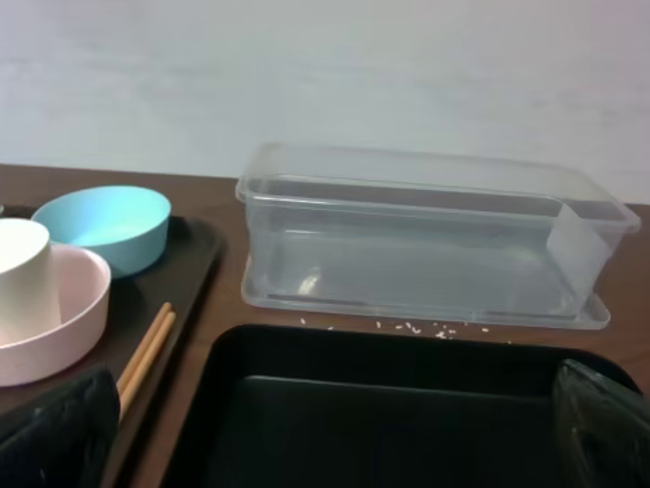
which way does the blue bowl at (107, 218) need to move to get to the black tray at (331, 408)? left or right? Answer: right
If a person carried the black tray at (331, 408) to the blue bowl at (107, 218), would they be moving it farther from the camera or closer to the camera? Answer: farther
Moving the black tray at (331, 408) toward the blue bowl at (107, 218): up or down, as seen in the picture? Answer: up
